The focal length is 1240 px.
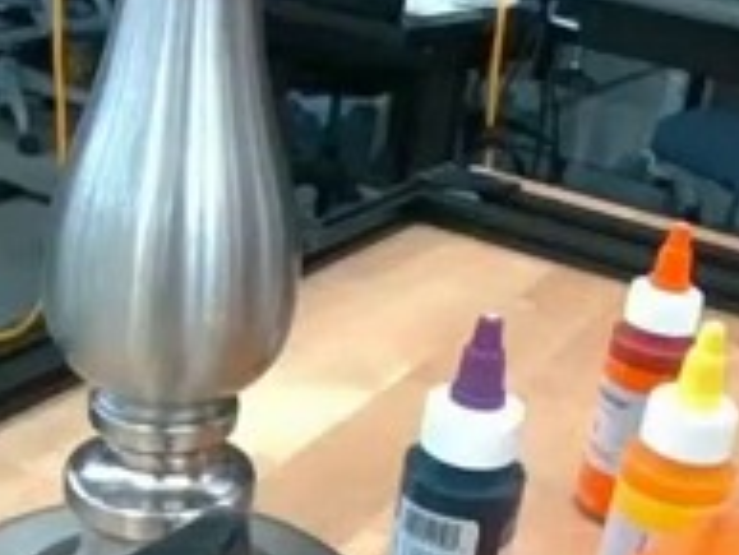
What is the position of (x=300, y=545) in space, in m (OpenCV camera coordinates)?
(-0.020, 0.080, 0.370)

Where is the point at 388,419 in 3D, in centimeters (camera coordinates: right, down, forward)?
(1.0, 6.3, 55.1)

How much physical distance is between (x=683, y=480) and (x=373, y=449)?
18.1cm

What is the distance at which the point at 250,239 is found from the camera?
0.946 ft

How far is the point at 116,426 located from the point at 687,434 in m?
0.166

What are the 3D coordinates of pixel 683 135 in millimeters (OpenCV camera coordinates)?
(684, -306, 2661)

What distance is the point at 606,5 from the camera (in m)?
1.162

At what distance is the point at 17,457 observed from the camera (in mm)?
476

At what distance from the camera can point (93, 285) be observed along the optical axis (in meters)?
0.287

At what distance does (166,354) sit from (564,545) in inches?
9.10

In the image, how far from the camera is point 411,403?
56.7cm

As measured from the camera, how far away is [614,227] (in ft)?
2.718

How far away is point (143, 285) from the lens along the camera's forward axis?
28.4cm

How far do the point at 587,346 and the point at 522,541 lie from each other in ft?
0.727

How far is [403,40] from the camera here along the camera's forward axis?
2095 mm

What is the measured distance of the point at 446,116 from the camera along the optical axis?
2271 millimetres

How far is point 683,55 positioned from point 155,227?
939 mm
